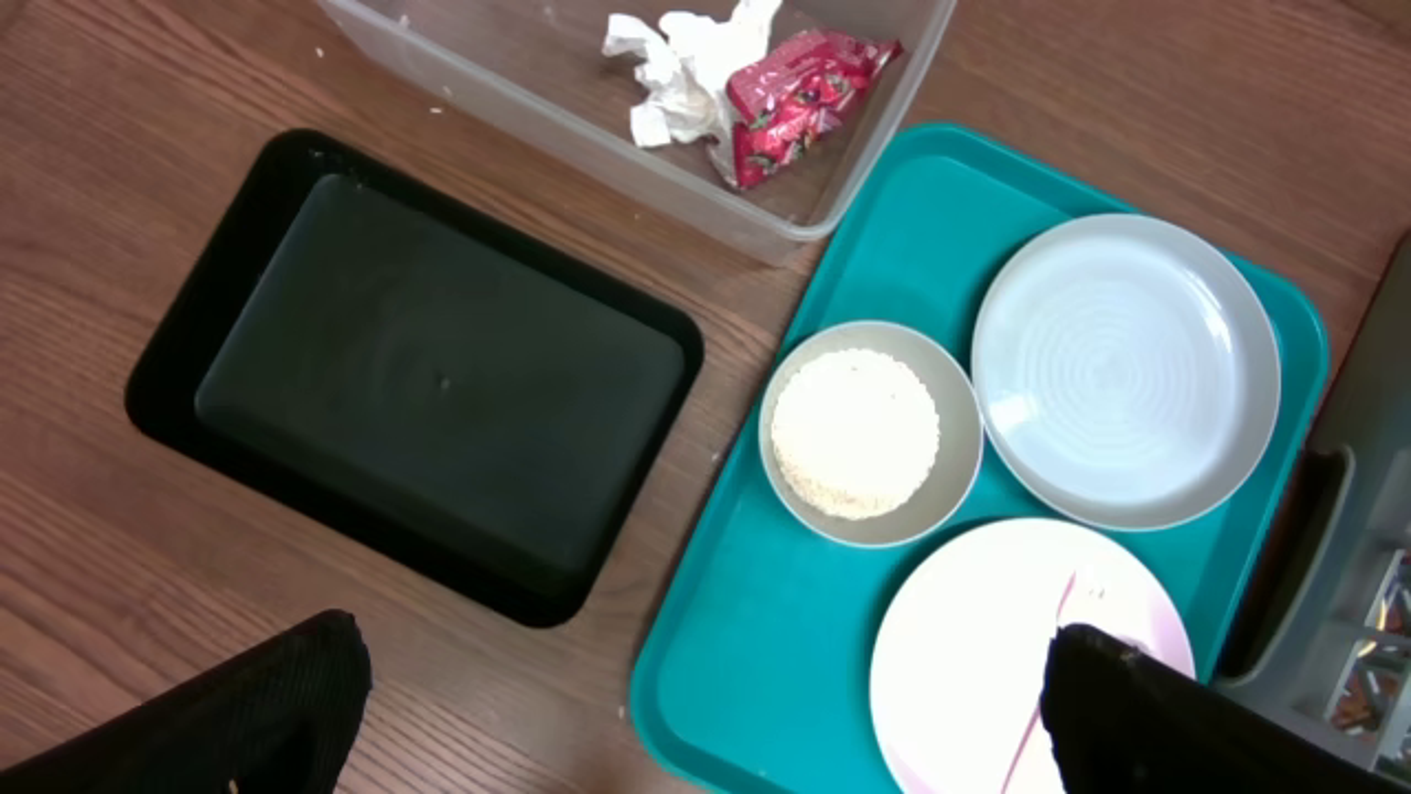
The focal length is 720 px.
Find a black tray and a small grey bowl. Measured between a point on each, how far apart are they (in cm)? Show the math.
Black tray: at (404, 367), depth ≈ 41.9 cm
Small grey bowl: at (889, 530), depth ≈ 39.6 cm
Difference in the image plane ≈ 29.3 cm
Depth difference = 41.9 - 39.6 = 2.3 cm
Straight-line distance = sqrt(difference in the image plane^2 + depth difference^2) = sqrt(29.3^2 + 2.3^2) = 29.4 cm
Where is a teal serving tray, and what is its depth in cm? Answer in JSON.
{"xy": [752, 717], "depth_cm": 40.9}
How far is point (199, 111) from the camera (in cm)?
43.0
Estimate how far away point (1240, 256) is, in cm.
43.6
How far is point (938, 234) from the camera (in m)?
0.439
